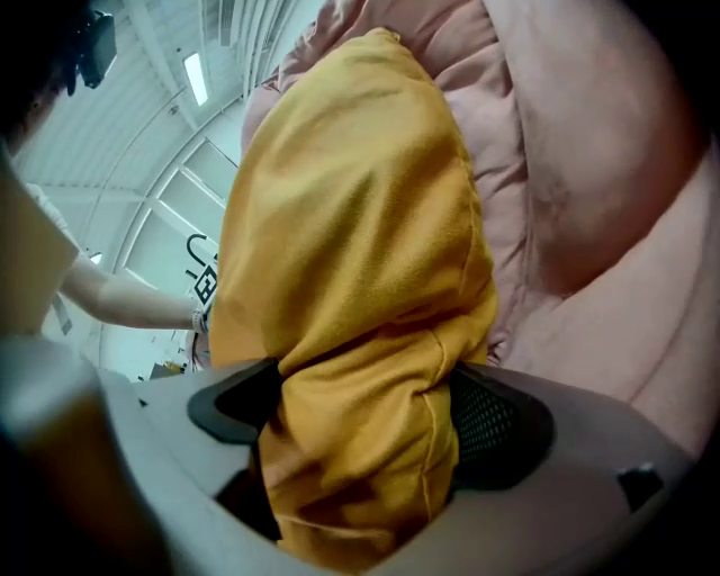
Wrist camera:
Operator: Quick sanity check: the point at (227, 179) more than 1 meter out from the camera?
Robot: Yes.
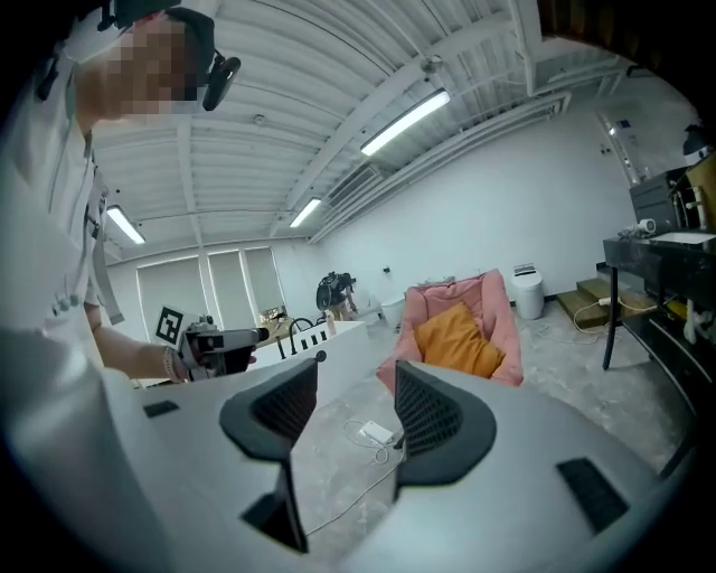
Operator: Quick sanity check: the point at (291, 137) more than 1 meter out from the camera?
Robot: Yes.
